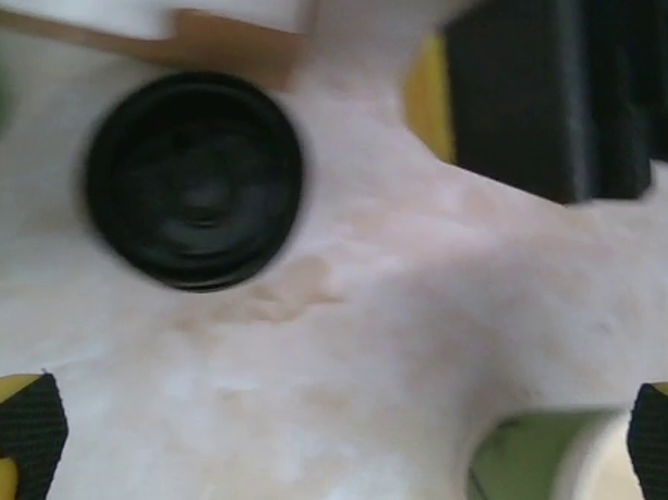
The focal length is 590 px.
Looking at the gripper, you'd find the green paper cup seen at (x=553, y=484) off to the right in this shot.
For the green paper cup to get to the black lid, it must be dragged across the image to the left.
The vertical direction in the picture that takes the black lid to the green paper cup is down.
